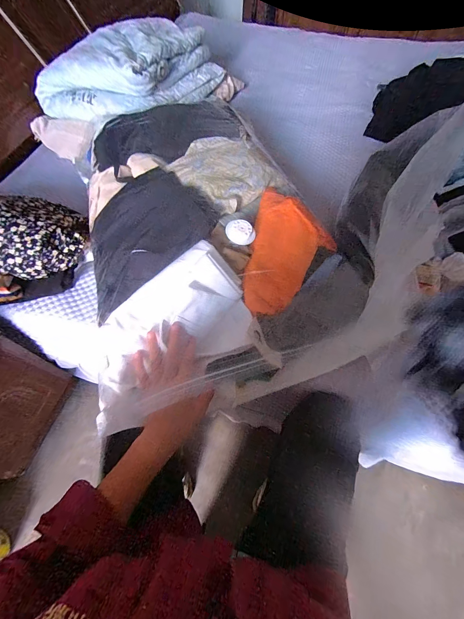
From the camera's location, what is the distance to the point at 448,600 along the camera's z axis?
687 millimetres

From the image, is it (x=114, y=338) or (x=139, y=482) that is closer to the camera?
(x=139, y=482)

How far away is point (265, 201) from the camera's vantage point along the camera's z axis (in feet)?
1.705

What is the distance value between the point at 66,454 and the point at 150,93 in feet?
3.664

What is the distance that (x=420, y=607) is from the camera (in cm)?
70.5

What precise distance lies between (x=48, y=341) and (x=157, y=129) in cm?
60.0

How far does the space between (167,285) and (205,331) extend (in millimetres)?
99

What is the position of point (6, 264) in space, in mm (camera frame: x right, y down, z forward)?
(-429, -85, 510)

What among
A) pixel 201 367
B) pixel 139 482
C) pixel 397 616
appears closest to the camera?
pixel 139 482

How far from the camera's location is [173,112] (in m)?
0.651

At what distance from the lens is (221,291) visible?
0.425 meters

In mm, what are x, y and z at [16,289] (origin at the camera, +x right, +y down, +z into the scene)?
(-438, -41, 545)

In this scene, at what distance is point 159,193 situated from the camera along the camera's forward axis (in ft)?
1.631

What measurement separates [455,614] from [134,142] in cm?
138.5

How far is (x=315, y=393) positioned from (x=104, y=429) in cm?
36.4

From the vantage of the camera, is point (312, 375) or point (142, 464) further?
point (312, 375)

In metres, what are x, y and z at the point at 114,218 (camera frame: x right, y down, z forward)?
(-0.216, -0.167, 0.494)

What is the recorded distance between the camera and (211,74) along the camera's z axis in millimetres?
909

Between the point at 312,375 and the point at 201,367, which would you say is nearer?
the point at 201,367

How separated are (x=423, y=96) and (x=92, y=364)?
127.0 centimetres

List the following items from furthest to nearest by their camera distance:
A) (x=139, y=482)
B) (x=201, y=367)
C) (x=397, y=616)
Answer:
(x=397, y=616)
(x=201, y=367)
(x=139, y=482)

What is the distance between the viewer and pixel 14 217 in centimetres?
50.7

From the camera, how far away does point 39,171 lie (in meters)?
0.790
